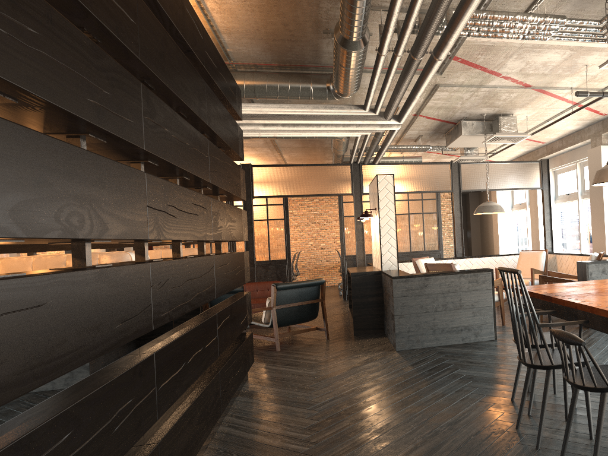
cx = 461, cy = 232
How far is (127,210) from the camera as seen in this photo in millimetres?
1901

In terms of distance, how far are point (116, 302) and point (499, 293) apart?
516 centimetres

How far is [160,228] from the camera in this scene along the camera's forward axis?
2.27 meters

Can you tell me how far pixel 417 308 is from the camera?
5.52 m

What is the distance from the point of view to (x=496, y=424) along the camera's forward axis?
3218mm

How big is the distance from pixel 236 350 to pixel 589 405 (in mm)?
2725

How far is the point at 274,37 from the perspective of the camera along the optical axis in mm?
4423

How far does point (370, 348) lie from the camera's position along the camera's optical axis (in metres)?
5.64

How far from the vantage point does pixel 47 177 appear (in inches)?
53.8

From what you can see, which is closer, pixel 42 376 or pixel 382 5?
pixel 42 376

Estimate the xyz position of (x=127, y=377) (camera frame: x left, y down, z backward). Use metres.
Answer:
(1.23, 0.53, -1.83)

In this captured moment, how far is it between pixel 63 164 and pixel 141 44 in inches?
37.2

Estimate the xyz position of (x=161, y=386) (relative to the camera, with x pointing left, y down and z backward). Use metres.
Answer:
(1.32, 0.68, -2.17)

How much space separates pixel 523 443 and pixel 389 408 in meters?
1.14

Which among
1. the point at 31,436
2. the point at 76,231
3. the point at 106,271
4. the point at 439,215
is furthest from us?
the point at 439,215

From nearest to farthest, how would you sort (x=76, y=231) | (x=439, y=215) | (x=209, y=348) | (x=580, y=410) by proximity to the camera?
(x=76, y=231)
(x=209, y=348)
(x=580, y=410)
(x=439, y=215)

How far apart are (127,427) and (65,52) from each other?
1.29m

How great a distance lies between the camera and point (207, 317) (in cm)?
308

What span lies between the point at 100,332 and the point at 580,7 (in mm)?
4010

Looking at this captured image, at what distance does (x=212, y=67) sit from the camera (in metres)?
3.55

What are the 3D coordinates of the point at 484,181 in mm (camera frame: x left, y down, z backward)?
(-481, -1062, -10167)

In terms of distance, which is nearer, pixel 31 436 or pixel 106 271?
pixel 31 436

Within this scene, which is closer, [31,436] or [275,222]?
[31,436]
